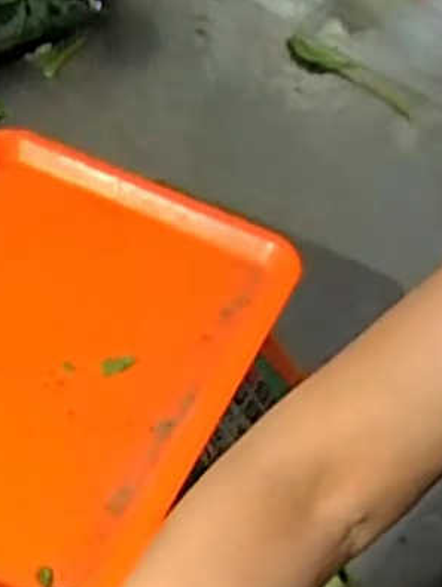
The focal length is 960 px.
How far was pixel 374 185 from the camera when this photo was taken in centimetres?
89.4

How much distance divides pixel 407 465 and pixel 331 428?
0.104ft

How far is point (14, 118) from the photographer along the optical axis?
87.1cm

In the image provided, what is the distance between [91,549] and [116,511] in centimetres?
2.6

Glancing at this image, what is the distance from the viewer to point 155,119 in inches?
35.34

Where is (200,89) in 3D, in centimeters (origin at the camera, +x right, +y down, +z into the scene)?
(-2.1, -18.8, 93.1)

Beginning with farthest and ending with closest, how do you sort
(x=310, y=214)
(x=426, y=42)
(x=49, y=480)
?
1. (x=426, y=42)
2. (x=310, y=214)
3. (x=49, y=480)

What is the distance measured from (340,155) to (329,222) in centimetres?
6.3

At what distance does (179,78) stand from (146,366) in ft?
1.460

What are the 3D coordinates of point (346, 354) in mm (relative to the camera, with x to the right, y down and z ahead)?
(50, 25, 392)

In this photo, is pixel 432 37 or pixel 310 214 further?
pixel 432 37

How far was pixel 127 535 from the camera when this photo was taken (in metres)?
0.503

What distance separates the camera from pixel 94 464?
52.7cm

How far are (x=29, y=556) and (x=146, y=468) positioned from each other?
0.271 feet

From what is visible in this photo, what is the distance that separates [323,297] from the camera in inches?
29.90

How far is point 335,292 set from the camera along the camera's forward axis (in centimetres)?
76.3

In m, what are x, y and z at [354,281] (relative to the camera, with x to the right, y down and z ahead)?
(0.104, -0.007, 0.770)

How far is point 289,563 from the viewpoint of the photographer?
14.59 inches

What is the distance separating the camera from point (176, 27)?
38.74 inches

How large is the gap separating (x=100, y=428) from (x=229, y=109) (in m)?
0.454

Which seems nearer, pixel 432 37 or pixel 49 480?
pixel 49 480

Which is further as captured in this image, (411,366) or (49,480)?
(49,480)

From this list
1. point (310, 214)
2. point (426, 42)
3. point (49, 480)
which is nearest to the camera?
point (49, 480)
